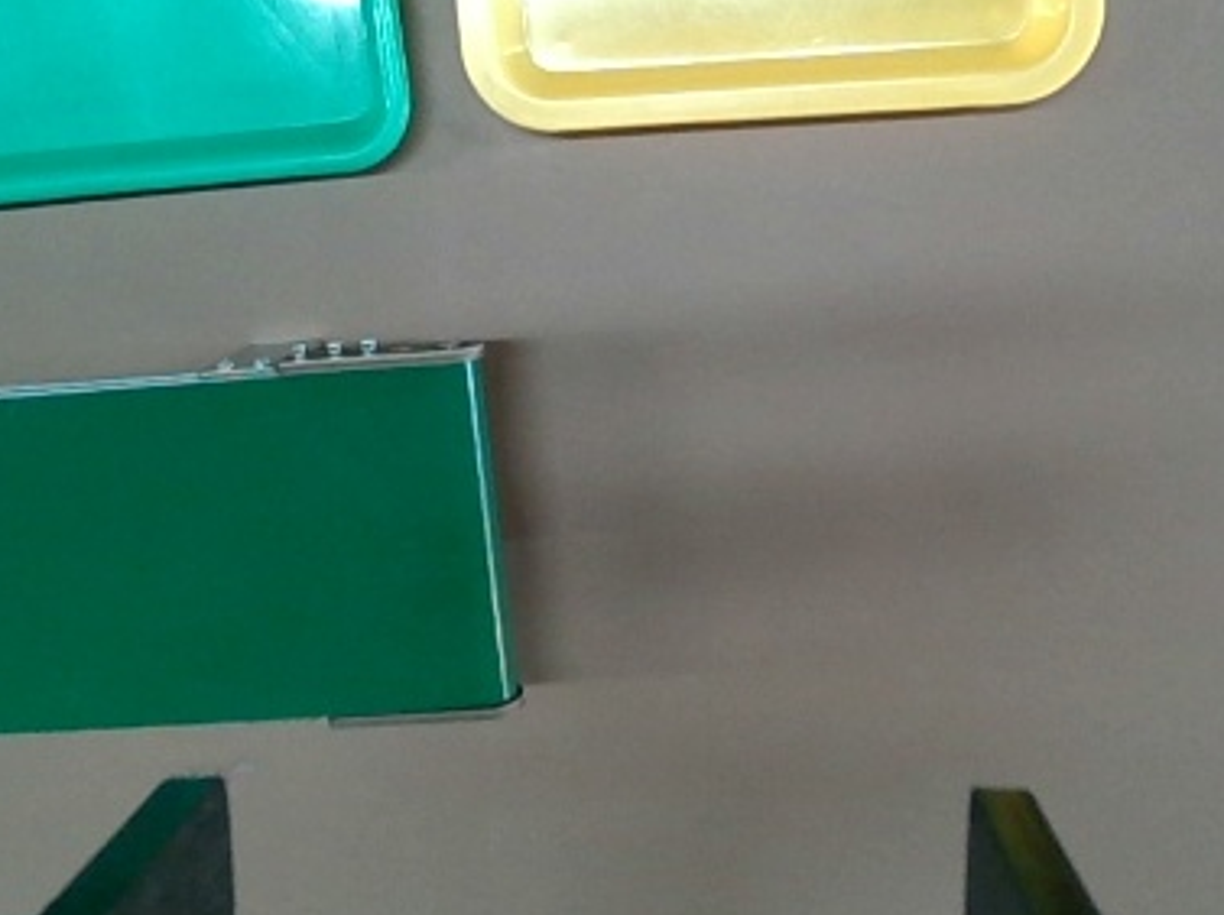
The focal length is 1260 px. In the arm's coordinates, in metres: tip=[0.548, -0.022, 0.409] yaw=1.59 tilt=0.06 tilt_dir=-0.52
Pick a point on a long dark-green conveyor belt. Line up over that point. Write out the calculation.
Long dark-green conveyor belt: pixel (69, 549)
Going straight down, the gripper lands at: (689, 340)
Offset right in the image ~ -0.258 m
Offset up in the image ~ -0.075 m
Image right, in the arm's axes = (cos(yaw), sin(yaw)) = (cos(1.59), sin(1.59)) = (-0.019, 1.000)
Image up, in the arm's axes = (-sin(yaw), cos(yaw)) = (-1.000, -0.019)
Move = offset right * image right + offset up * image up = -0.258 * (-0.019, 1.000) + (-0.075) * (-1.000, -0.019) = (0.080, -0.257) m
Target = tip + move = (0.548, -0.022) + (0.080, -0.257) = (0.628, -0.279) m
Length of the move = sqrt(0.080**2 + (-0.257)**2) = 0.269 m
Already lined up (within 0.02 m)? 0.269 >= 0.02, so no
